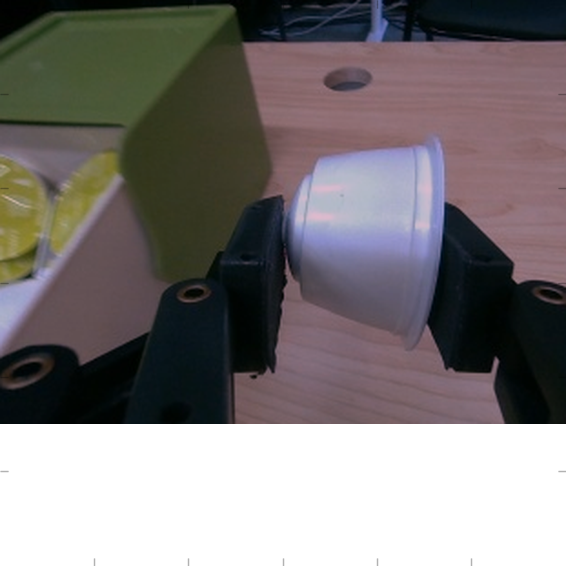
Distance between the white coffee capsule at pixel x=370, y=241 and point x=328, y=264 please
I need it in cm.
1.1 centimeters

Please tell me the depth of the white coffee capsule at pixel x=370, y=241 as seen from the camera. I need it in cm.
8.3 centimeters

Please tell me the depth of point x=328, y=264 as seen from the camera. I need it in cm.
8.7 centimeters

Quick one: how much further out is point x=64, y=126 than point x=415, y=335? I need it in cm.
9.7 centimeters

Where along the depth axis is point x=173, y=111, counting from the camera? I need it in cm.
18.5 centimeters

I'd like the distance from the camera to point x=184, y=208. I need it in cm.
19.9 centimeters

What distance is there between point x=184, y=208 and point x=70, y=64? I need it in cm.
10.0 centimeters

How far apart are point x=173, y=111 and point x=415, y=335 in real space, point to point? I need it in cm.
14.7 centimeters

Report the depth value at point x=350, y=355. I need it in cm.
21.0 centimeters

